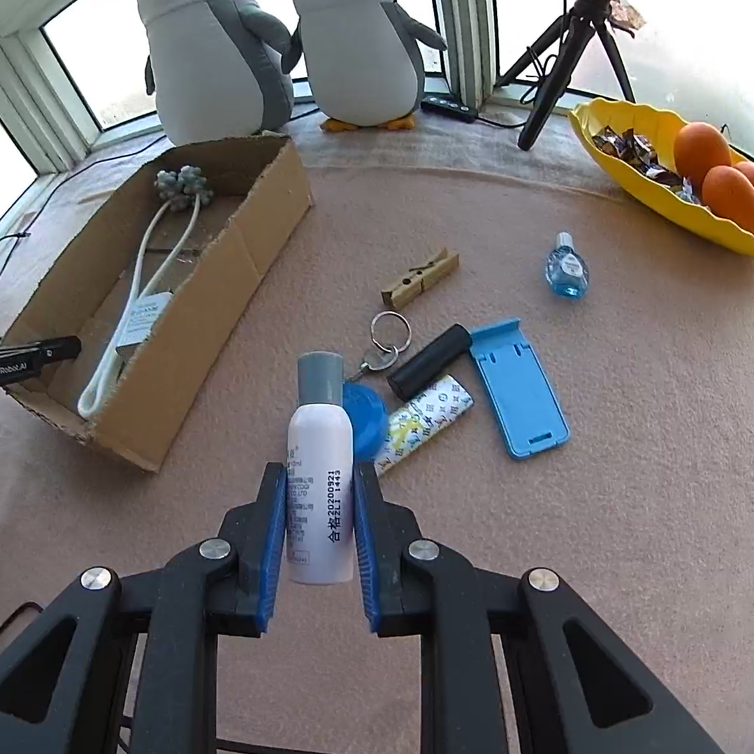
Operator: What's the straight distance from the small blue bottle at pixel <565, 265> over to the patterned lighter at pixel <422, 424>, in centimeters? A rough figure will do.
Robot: ~14 cm
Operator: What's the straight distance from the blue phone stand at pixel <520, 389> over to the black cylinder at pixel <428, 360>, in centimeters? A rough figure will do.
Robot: ~5 cm
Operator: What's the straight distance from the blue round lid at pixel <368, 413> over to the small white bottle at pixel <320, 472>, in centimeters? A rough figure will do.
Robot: ~8 cm
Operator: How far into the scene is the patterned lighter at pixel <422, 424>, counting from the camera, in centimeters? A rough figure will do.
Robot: ~19 cm
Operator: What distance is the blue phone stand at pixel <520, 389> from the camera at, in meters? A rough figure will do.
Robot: ~0.19 m
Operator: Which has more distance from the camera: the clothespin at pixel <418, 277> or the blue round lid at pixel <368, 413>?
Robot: the clothespin
